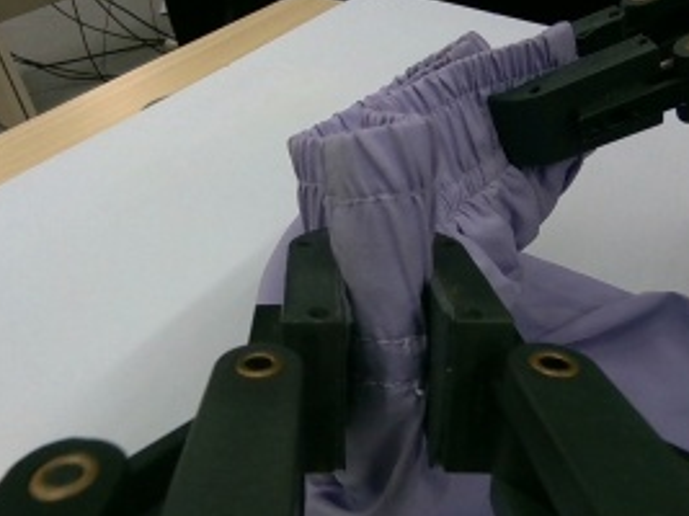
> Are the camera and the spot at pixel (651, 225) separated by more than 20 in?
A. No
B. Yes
A. No
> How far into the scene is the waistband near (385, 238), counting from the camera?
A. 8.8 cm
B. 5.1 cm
A. 8.8 cm
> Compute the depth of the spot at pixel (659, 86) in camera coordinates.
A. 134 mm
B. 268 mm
A. 134 mm
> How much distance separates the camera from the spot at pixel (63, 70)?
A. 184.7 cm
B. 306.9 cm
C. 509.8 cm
A. 184.7 cm
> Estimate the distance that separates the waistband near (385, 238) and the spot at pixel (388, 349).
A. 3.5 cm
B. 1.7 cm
B. 1.7 cm
